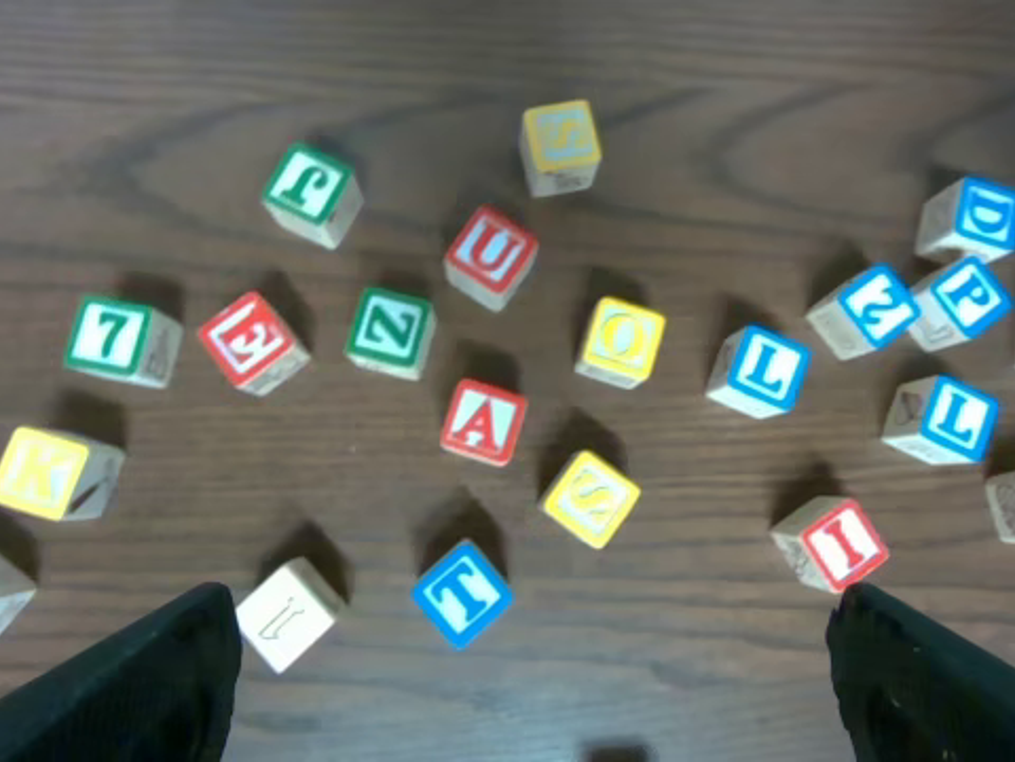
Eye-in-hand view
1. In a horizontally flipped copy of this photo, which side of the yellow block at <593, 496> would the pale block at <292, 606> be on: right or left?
Right.
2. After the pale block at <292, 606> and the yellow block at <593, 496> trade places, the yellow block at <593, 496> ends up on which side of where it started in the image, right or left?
Left.
